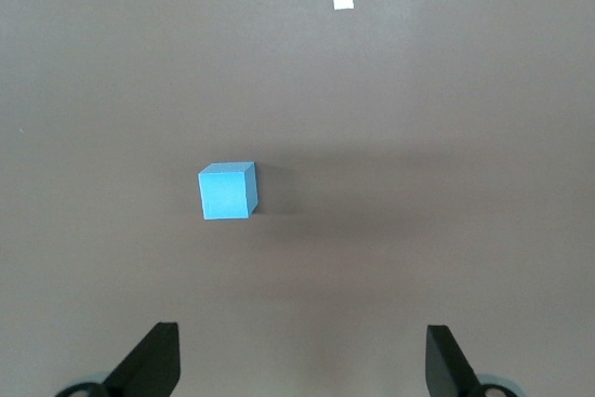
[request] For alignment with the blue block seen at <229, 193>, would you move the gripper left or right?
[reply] Confirmed: left.
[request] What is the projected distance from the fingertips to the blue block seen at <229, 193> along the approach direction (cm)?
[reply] Close to 36.8 cm.
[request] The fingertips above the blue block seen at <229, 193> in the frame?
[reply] No.
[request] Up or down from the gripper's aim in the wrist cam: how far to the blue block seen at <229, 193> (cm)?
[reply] A correction of 0.7 cm up.
